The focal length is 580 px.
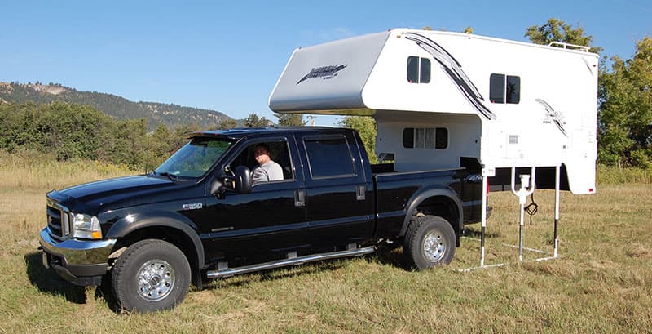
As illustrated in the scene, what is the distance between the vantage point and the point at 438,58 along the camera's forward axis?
295 inches

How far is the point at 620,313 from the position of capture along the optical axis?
555 centimetres

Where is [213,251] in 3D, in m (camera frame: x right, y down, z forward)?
(-1.15, 0.86, 5.95)

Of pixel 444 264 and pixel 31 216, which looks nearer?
pixel 444 264

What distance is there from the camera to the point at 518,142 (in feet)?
26.5

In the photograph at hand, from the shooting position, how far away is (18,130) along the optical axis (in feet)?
123

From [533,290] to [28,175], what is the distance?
15249 millimetres

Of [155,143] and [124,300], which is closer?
[124,300]

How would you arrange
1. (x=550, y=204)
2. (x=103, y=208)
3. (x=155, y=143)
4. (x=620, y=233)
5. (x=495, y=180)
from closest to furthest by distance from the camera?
(x=103, y=208) < (x=495, y=180) < (x=620, y=233) < (x=550, y=204) < (x=155, y=143)

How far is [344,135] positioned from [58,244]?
3.38m

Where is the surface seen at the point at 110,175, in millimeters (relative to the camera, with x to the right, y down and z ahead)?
(-6794, 283, 18359)

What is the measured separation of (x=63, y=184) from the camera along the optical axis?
55.2 ft

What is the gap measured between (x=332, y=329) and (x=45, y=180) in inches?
566

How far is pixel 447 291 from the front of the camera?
20.8 feet

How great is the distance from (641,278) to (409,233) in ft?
8.89

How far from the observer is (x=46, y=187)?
16.5 m

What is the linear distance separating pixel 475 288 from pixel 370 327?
1.75 m

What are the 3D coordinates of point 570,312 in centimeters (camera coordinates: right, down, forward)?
(234, 139, 559)

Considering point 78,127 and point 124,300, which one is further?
point 78,127

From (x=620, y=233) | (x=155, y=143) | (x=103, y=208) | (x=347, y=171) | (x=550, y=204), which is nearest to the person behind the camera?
(x=103, y=208)

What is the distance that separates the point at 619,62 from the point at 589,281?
27.9m

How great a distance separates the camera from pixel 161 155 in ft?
116

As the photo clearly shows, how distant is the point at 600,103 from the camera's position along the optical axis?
97.6 feet
